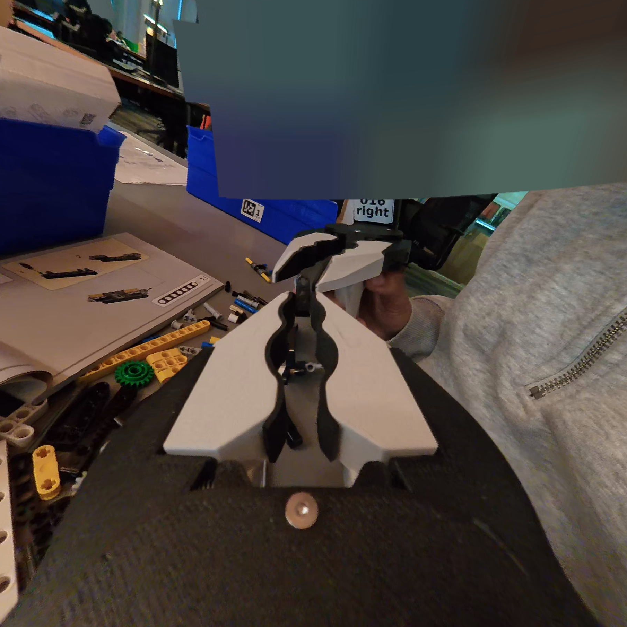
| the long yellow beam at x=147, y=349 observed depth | 20 centimetres. |
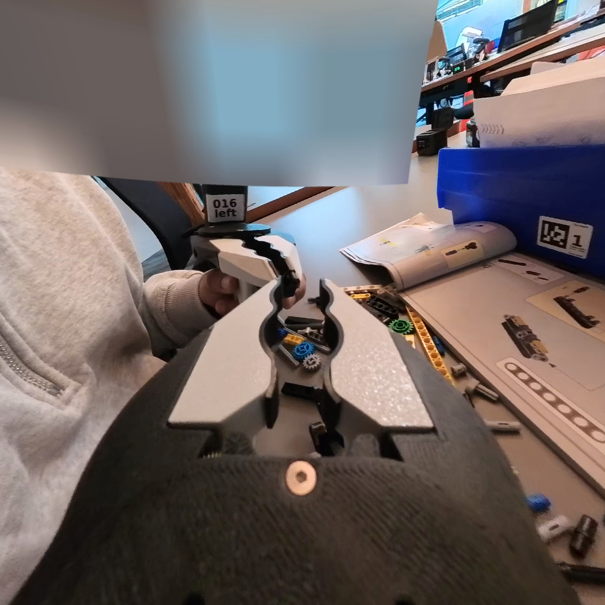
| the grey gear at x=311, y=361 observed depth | 23 centimetres. |
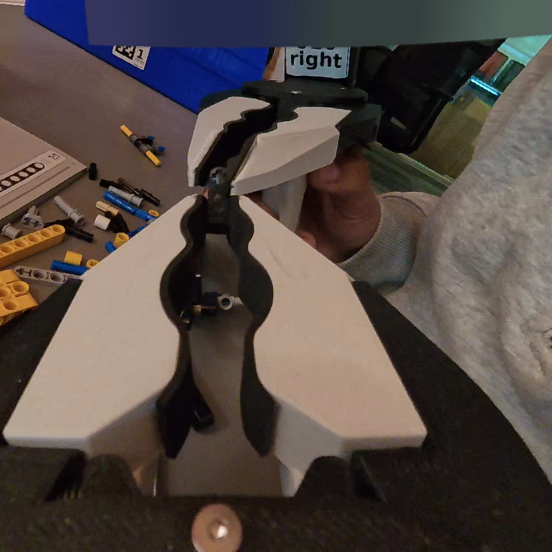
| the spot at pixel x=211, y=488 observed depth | 18 centimetres. |
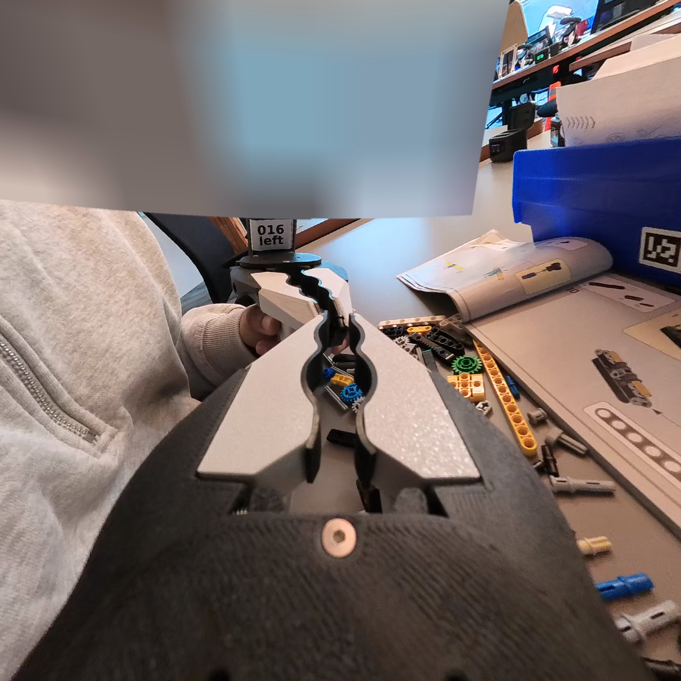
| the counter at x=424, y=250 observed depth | 44 centimetres. |
